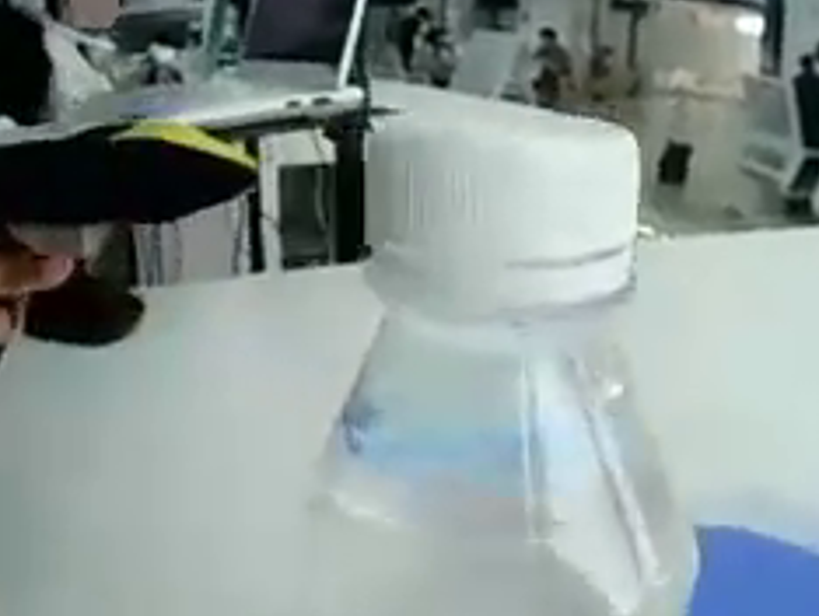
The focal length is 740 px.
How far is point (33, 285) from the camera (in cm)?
22.7
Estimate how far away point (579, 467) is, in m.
0.081
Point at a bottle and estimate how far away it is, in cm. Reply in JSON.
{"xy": [502, 537], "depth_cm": 7.9}
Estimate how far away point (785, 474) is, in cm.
34.2
